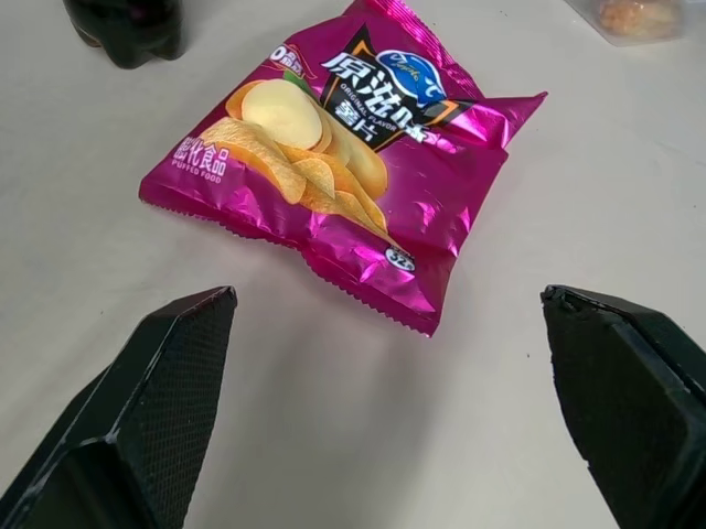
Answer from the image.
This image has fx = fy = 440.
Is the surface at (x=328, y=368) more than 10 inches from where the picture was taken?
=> no
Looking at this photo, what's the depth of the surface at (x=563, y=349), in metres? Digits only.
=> 0.089
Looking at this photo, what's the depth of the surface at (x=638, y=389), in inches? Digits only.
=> 2.6
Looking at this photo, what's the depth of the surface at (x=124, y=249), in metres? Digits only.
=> 0.167
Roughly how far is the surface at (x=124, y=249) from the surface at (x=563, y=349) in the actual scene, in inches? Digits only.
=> 6.0
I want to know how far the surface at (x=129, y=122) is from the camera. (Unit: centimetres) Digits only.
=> 19.9
